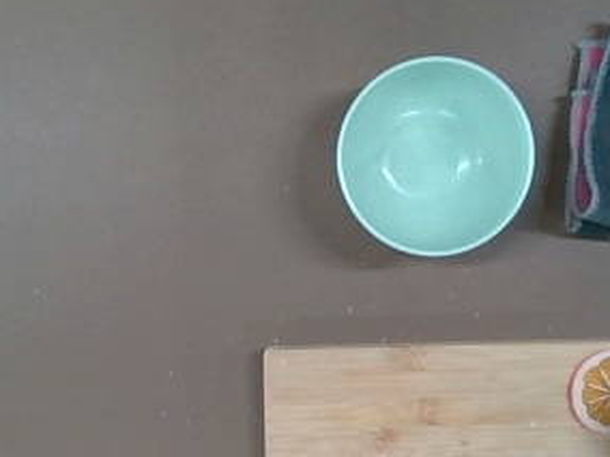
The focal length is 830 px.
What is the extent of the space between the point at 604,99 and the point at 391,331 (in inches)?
7.96

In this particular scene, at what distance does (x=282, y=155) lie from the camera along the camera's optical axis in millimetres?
563

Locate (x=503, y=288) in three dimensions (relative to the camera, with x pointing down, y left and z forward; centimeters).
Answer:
(4.1, -13.4, 56.7)

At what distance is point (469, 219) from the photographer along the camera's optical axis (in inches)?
21.00

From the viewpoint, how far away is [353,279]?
56.5 cm

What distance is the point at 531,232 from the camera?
567 millimetres

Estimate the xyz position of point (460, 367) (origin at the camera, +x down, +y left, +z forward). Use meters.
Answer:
(0.094, -0.104, 0.554)

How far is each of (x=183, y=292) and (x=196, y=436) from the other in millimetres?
100

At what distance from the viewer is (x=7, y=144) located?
21.98 inches

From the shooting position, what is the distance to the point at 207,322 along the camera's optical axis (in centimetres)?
56.3

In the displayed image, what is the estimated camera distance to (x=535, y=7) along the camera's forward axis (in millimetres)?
565

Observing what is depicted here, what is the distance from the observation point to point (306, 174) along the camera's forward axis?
56.3 centimetres

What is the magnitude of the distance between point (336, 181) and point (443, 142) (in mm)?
74

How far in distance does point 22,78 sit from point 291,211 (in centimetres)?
20.0

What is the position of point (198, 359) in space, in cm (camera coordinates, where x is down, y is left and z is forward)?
(9.0, 7.3, 56.3)

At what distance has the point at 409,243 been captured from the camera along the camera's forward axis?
527 mm

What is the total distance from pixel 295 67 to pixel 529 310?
0.23m

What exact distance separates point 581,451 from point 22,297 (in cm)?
39.3
